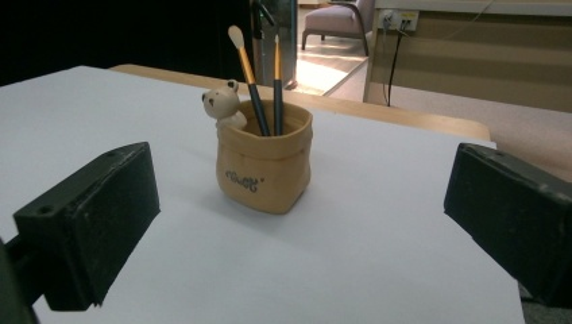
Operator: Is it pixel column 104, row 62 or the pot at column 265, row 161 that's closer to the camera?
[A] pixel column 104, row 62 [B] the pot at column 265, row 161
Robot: [B]
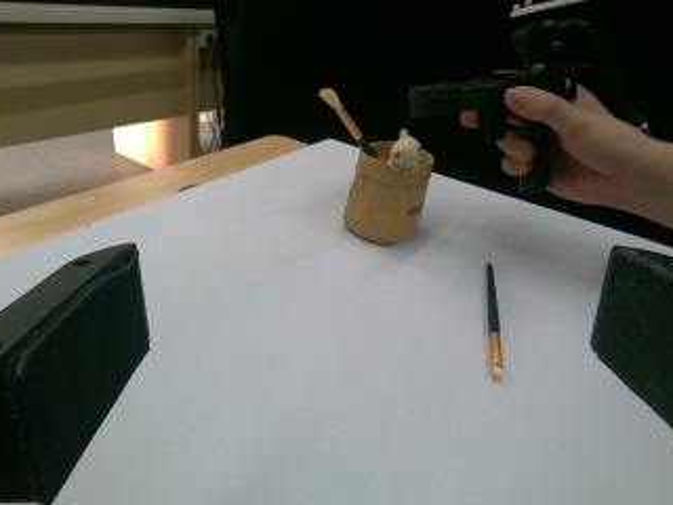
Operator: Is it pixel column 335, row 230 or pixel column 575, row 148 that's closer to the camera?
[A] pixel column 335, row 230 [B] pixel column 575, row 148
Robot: [B]
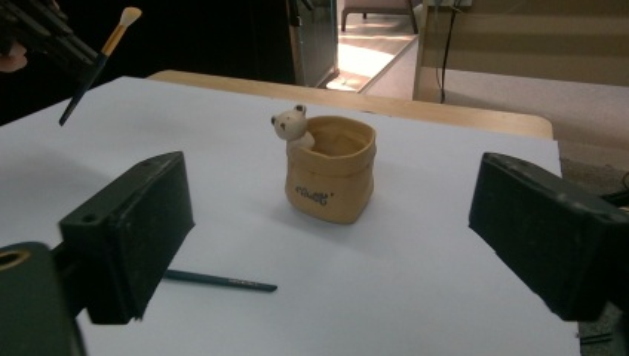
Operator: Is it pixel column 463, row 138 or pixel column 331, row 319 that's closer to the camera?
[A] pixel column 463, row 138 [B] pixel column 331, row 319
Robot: [B]
